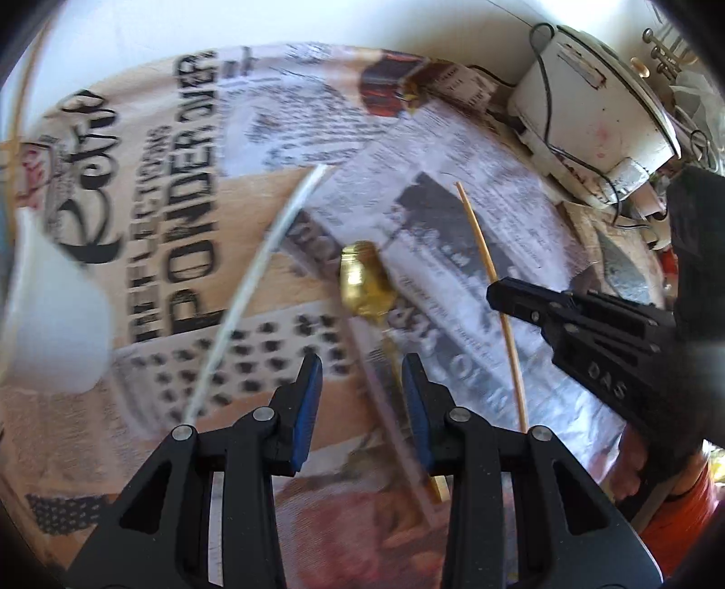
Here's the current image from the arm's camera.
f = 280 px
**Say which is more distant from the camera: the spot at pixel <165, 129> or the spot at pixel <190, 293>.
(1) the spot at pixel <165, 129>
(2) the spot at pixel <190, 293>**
1

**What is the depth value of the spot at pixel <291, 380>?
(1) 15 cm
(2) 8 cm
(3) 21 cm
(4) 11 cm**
1

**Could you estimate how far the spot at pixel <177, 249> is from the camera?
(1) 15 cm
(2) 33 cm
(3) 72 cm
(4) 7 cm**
1

